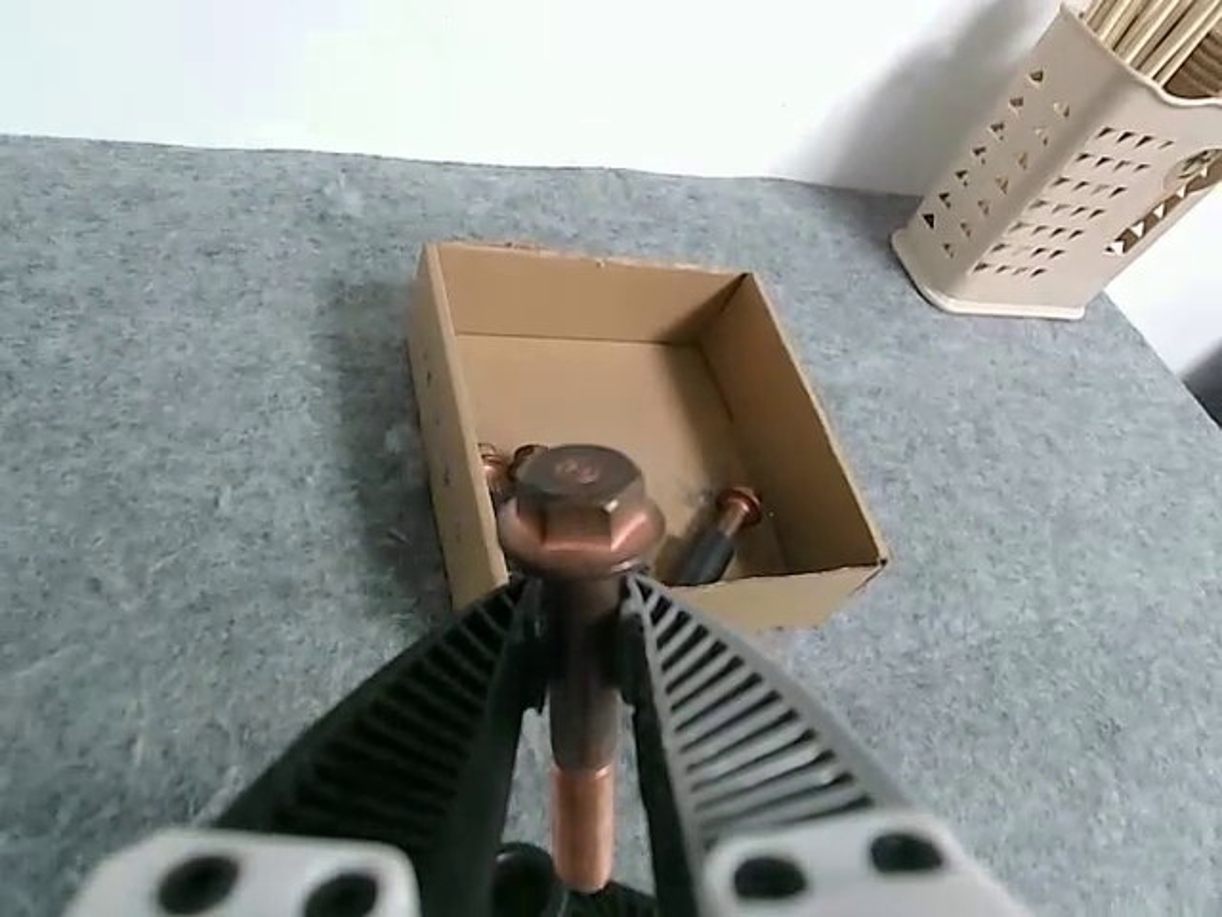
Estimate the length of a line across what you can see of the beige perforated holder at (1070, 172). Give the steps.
Physical size ~ 15.2 cm
Edges: (980, 312), (1149, 82)
Apparent size = sqrt((1149 - 980)**2 + (312 - 82)**2) = 285 px
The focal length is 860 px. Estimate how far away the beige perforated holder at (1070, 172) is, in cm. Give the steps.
Depth = focal length * physical size / apparent size = 860 * 15.2 / 285 = 45.9 cm
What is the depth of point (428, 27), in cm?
39.6
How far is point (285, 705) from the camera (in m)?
0.27
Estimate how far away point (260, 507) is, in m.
0.30
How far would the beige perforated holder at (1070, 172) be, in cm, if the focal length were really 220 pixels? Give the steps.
Depth = focal length * physical size / apparent size = 220 * 15.2 / 285 = 11.7 cm
